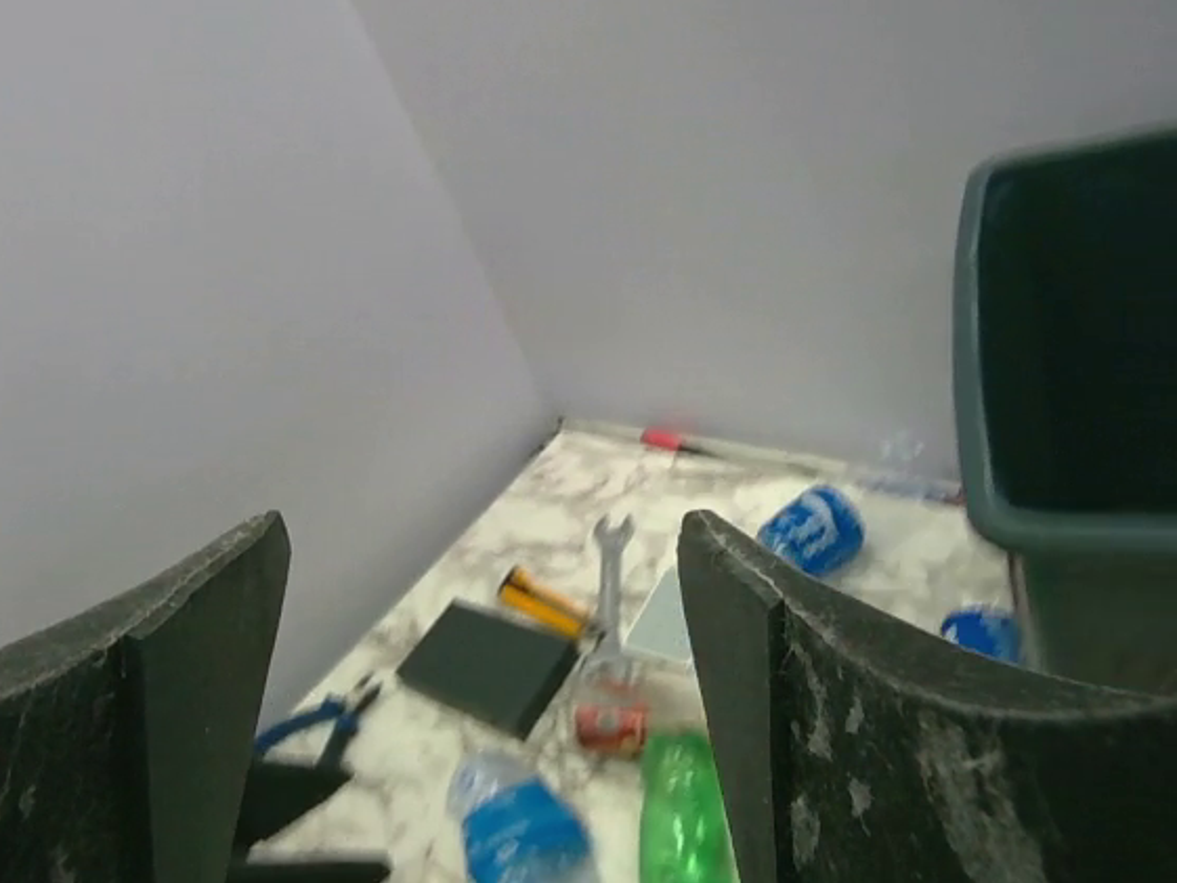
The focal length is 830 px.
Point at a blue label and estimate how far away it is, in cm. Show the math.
Position in the image: (521, 825)
Edge pixels: (468, 860), (570, 810)
Apparent size = √((570 - 468)² + (860 - 810)²) = 114 px
True size ≈ 8.2 cm
Depth = focal length × true size / apparent size = 830 × 8.2 / 114 = 59.7 cm
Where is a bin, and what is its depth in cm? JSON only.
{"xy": [1066, 233], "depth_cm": 48.0}
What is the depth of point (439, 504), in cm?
100.9
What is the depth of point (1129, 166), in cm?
45.0
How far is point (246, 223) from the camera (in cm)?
79.7
